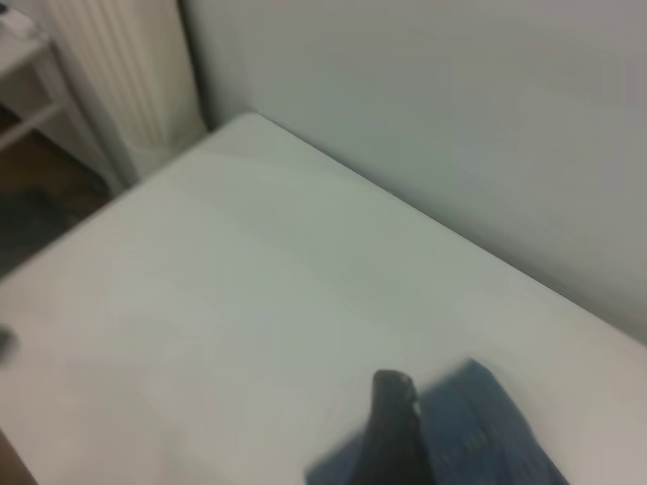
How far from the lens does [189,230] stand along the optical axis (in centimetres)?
94.2

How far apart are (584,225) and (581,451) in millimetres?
252

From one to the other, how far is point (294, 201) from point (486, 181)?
298 millimetres

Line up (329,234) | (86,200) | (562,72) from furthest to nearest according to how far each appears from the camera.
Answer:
(86,200) → (329,234) → (562,72)

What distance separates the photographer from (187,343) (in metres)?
0.82

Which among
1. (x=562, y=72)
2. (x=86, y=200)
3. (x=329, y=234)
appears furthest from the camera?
(x=86, y=200)

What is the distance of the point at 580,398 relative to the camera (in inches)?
27.28

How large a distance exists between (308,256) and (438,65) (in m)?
0.32

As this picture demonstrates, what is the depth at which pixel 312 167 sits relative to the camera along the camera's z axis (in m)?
0.99

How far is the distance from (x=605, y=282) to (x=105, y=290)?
0.68m

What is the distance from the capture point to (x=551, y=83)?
1.993 feet

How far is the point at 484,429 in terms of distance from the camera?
2.223ft

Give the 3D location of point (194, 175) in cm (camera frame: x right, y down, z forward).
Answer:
(-20.4, -12.1, 101.8)

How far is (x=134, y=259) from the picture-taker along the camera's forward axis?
925 mm

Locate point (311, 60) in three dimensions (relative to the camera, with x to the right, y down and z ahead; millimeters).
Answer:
(-8, -262, 859)

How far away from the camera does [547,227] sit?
769 millimetres

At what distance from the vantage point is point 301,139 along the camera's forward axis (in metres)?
1.03

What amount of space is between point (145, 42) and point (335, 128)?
1.044 feet

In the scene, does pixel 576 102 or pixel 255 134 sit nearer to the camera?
pixel 576 102

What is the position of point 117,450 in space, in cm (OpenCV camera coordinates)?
(-24.0, 24.2, 74.3)

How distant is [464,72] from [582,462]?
0.43 metres

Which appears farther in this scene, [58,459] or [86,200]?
[86,200]

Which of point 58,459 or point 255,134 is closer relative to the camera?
point 58,459
